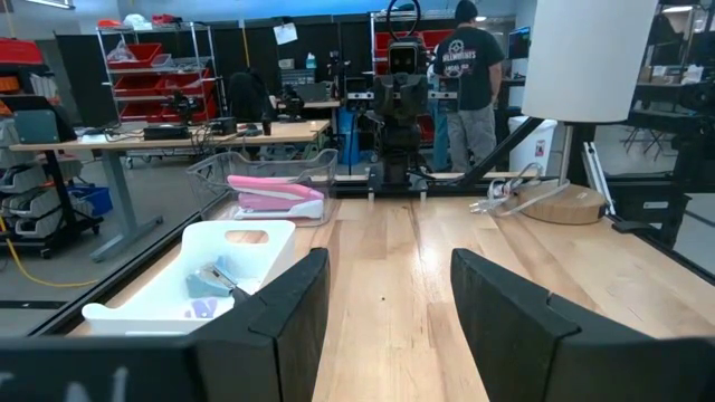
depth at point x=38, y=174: 8ft
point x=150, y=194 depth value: 12ft
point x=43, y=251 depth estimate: 8ft
